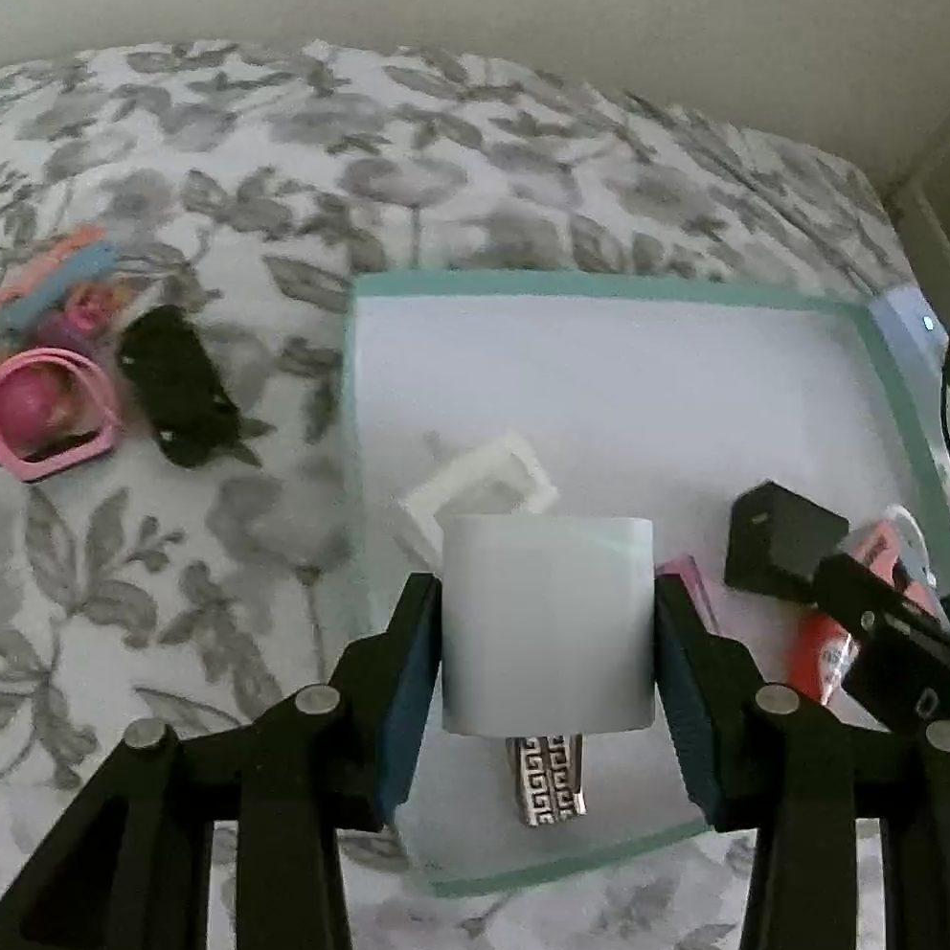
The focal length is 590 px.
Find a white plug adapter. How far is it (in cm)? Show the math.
Pixel: (547, 625)
Endpoints: (443, 624), (652, 624)
Apparent size = 652 − 443 = 209 px
Actual size ≈ 4.0 cm
Distance from the camera = focal length × actual size ÷ apparent size = 590 × 4.0 ÷ 209 = 11.3 cm
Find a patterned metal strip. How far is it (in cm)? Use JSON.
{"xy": [547, 779], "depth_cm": 18.1}
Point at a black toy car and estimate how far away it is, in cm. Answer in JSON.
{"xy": [178, 384], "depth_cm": 19.7}
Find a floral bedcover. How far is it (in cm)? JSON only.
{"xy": [62, 597], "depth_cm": 17.0}
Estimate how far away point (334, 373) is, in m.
0.243
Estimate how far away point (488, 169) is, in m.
0.320
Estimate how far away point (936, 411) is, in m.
0.327
